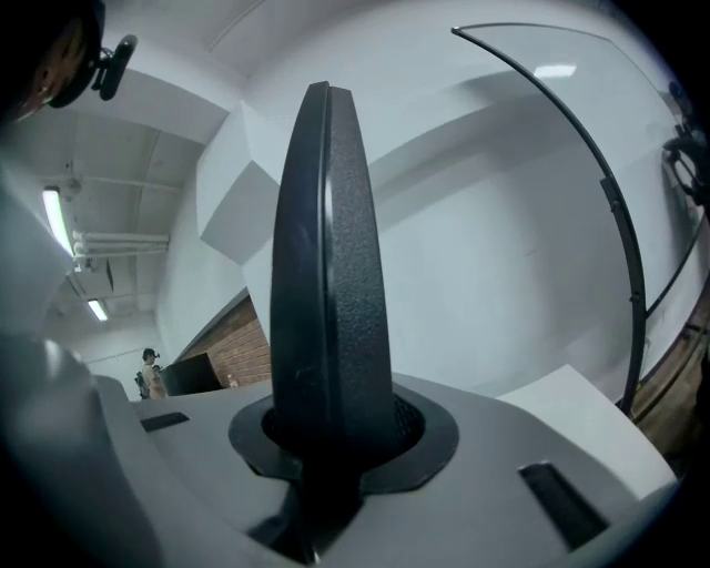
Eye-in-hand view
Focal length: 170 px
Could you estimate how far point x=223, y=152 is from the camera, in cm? Point x=223, y=152 sits about 45.4 cm away.
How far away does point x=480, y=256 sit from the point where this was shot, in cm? Around 45.9 cm.
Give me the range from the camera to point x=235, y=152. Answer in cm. Roughly 41.2 cm from the viewpoint.
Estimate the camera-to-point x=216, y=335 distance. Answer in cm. About 126.1 cm from the camera.
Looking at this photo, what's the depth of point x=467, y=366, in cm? Around 50.2 cm.
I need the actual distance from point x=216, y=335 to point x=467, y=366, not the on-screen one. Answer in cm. Best guess: 184.8 cm.
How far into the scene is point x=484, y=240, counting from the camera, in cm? 44.9 cm or so.
